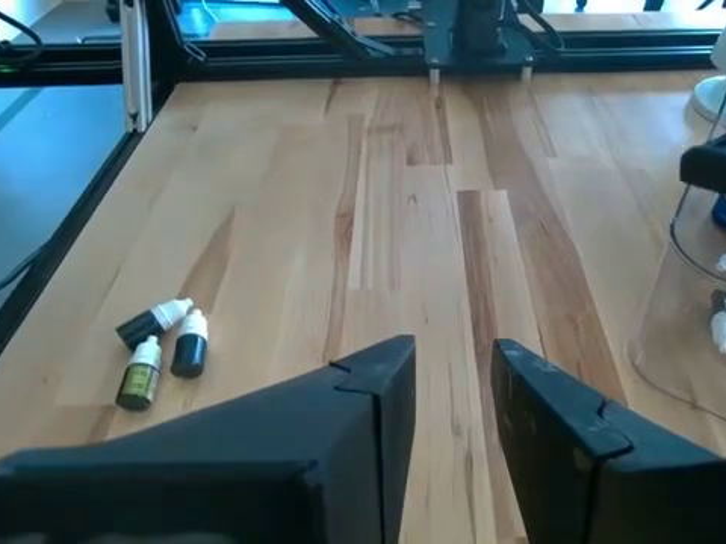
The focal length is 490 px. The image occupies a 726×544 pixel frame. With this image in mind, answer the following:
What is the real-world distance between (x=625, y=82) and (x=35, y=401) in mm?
622

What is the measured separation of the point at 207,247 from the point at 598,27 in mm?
553

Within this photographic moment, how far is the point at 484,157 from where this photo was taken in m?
0.457

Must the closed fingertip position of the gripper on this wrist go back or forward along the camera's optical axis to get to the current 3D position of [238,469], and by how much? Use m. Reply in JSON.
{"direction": "back", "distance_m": 0.071}

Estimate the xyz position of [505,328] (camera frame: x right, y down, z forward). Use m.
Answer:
(0.097, 0.038, 0.323)

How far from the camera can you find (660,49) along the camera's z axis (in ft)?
1.817

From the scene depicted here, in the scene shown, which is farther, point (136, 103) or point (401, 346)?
point (136, 103)

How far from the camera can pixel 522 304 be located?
335 mm

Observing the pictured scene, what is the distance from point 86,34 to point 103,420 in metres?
0.557

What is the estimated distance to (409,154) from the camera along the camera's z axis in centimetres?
47.0

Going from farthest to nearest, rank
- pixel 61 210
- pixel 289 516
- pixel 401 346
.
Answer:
pixel 61 210 > pixel 401 346 > pixel 289 516

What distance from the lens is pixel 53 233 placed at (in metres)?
0.433

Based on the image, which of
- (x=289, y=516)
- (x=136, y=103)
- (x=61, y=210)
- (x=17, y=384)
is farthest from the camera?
(x=136, y=103)

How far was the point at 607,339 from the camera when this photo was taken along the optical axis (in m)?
0.309

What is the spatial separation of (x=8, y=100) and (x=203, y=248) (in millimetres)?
391

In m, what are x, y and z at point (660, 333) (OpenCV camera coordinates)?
(0.198, 0.041, 0.307)

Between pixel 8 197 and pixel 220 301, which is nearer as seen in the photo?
pixel 220 301

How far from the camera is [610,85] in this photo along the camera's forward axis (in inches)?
20.95

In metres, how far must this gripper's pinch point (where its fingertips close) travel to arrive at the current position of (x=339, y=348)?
0.224

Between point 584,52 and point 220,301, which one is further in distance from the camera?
point 584,52

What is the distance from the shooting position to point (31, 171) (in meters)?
0.501

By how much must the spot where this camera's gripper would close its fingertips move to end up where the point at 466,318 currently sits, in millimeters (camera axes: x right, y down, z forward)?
(50, 13, 225)

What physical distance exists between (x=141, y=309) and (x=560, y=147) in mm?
389

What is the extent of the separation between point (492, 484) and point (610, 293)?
0.165 m

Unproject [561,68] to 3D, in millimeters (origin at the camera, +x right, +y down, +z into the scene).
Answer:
(236, -241, 559)

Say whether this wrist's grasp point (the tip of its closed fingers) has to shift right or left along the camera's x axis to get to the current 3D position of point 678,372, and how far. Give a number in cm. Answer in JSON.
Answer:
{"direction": "right", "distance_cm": 17.5}

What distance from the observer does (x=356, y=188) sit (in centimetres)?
44.1
